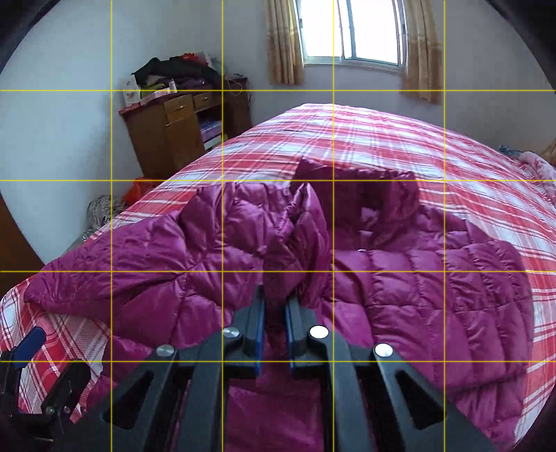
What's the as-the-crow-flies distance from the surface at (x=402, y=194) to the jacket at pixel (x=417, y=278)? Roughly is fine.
around 102 mm
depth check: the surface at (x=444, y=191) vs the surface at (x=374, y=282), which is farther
the surface at (x=444, y=191)
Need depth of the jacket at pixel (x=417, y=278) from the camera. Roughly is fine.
around 147 mm
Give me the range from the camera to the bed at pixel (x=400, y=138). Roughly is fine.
around 505 mm
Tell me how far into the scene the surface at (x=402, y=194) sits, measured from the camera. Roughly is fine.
around 202 mm
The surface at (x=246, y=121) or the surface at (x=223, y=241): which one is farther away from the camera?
the surface at (x=246, y=121)
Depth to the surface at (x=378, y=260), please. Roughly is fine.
around 166 mm
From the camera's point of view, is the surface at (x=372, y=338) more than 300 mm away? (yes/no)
no
